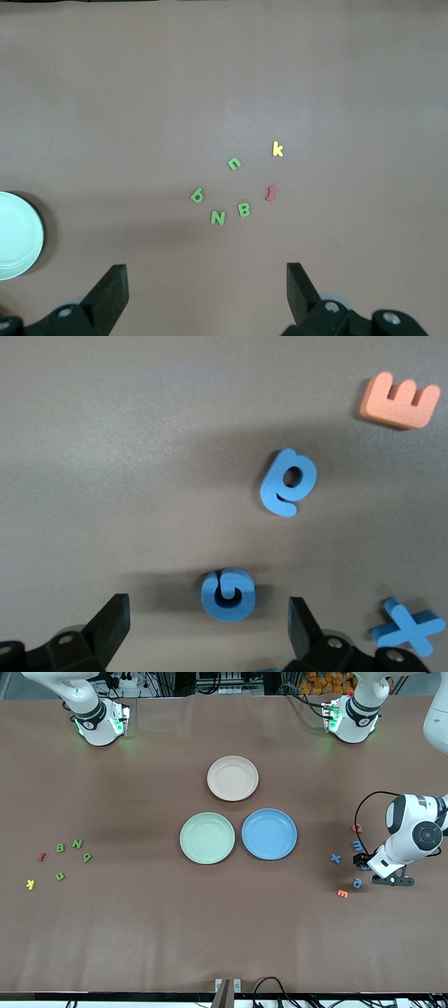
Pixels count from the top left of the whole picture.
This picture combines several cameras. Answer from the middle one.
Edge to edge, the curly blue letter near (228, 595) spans 3 cm.
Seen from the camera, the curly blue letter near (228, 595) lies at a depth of 16 cm.
